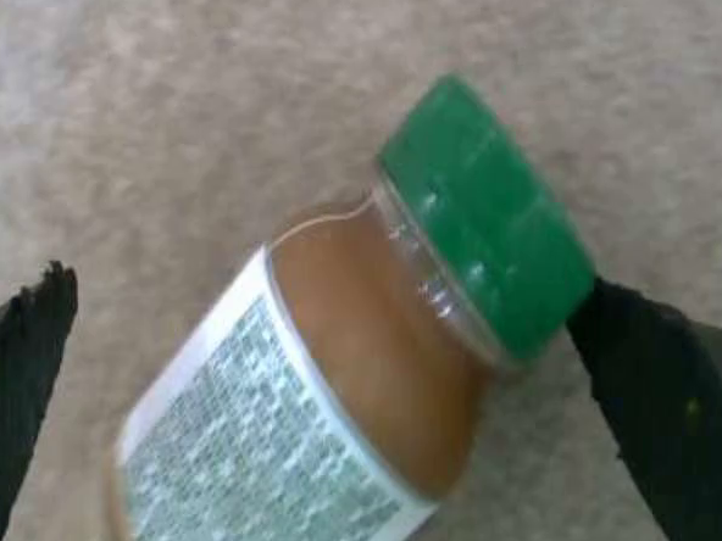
(1) How much is the distance from pixel x=654, y=20 to pixel x=555, y=446?
[A] 1.6 inches
[B] 4.5 inches
[C] 2.6 inches
Solution: C
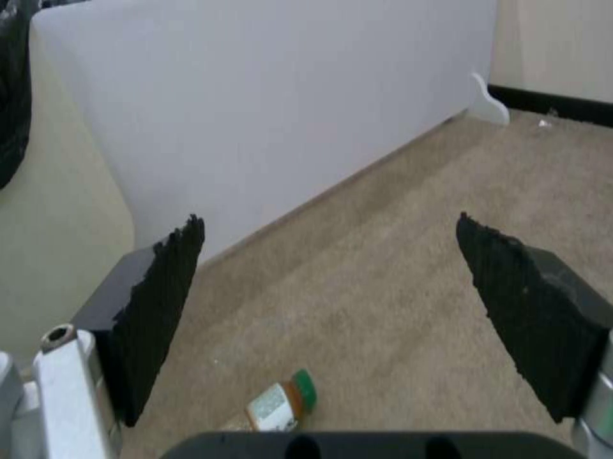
(2) How much is the distance from the bottle seen at x=280, y=404 to pixel x=126, y=326?
[A] 14.0 inches
[B] 9.6 inches
Solution: A
